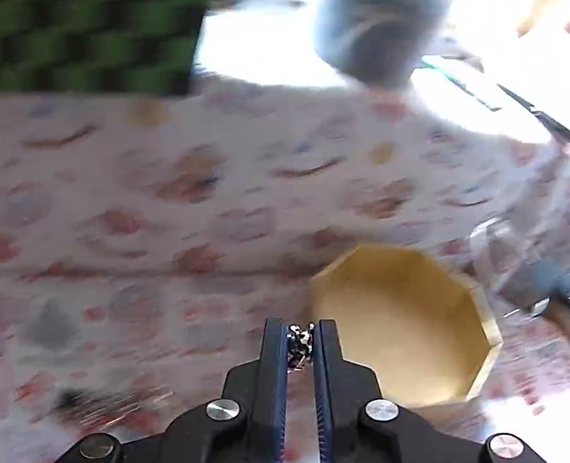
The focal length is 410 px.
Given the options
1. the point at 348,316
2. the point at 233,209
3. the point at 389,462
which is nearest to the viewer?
the point at 389,462

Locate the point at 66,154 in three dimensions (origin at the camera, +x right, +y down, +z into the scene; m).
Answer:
(-0.104, -0.036, 0.171)

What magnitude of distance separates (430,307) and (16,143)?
27.7 cm

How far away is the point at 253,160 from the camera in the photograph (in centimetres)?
20.8

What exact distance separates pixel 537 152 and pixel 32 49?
1.041 feet

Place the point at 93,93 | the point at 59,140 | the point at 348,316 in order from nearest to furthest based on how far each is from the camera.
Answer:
1. the point at 93,93
2. the point at 59,140
3. the point at 348,316

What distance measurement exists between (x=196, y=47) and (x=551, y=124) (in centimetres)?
27.9

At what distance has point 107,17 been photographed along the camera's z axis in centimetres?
11.2

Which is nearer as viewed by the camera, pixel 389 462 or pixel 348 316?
pixel 389 462

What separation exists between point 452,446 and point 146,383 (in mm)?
182

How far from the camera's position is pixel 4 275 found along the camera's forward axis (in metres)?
0.212

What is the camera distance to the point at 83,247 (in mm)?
222

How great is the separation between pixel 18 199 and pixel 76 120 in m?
0.061

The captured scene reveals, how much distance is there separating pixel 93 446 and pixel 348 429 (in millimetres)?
49

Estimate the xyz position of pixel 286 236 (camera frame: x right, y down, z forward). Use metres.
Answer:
(0.001, 0.003, 0.262)

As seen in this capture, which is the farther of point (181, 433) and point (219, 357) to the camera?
point (219, 357)

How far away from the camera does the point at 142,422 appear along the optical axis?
189 mm

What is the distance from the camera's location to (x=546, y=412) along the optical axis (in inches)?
10.75

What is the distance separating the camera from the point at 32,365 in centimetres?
18.7

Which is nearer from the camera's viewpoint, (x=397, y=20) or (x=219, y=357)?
(x=397, y=20)

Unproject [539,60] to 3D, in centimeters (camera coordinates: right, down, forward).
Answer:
(26.2, -17.7, 33.5)

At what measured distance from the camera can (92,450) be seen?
61mm

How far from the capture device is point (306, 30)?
212 mm
